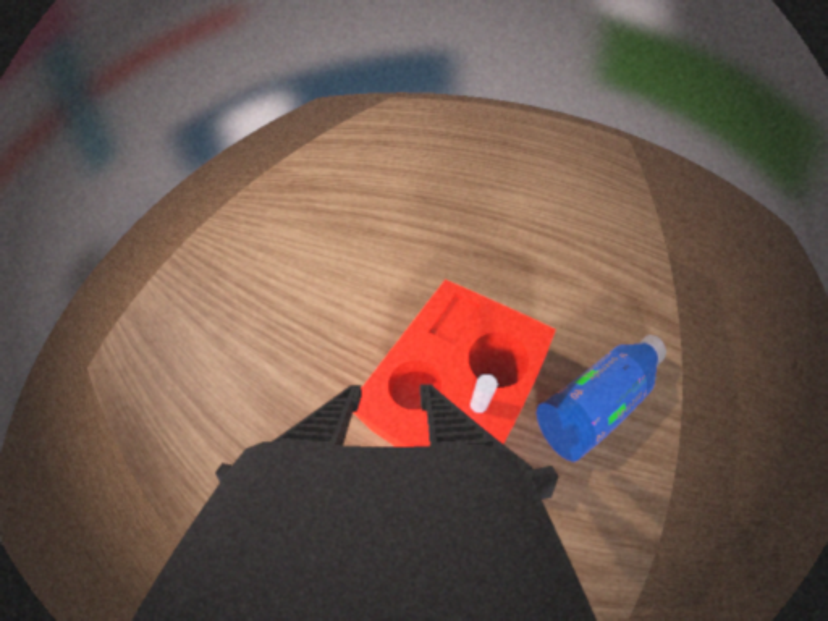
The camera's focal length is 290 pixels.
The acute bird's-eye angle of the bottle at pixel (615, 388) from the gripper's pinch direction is 24 deg.
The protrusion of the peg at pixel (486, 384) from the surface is 3 cm.
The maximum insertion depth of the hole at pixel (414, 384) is 2 cm.
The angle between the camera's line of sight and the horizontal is 54 deg.
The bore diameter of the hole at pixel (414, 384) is 3 cm.
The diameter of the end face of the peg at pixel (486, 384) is 1 cm.
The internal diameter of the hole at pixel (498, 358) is 4 cm.
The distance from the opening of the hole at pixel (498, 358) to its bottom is 7 cm.
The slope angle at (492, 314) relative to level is 0 deg.
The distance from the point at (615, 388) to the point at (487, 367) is 11 cm.
